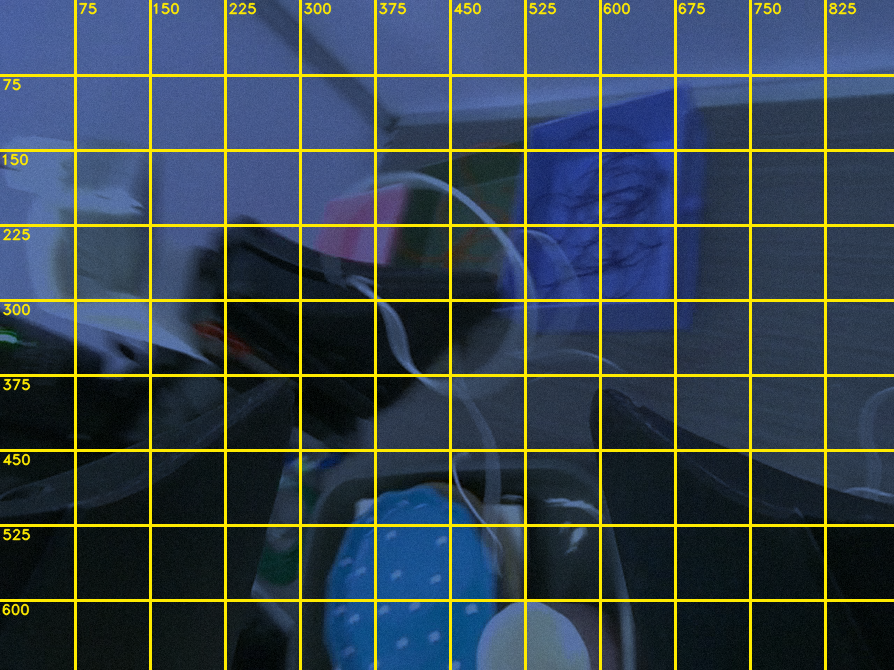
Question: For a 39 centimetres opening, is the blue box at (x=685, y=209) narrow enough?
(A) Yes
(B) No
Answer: A

